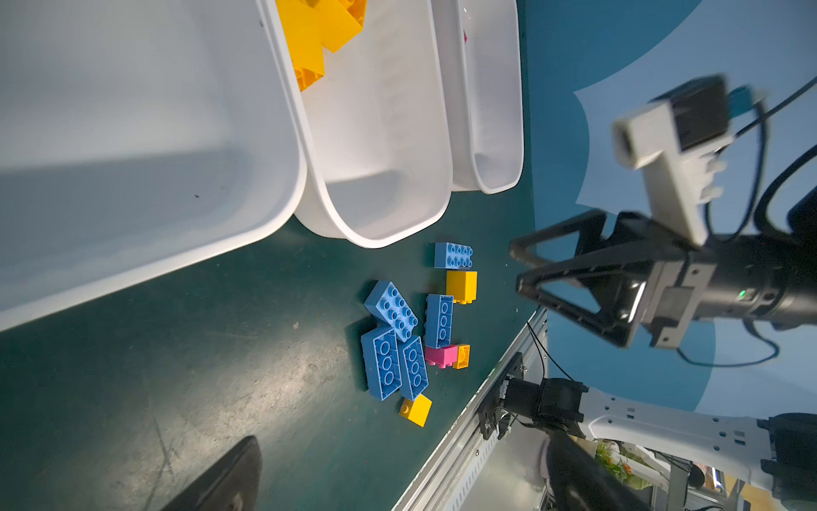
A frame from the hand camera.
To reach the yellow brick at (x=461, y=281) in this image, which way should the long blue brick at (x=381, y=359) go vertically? up
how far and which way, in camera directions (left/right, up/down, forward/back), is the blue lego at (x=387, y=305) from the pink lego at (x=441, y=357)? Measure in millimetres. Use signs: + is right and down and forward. -64, -69, -74
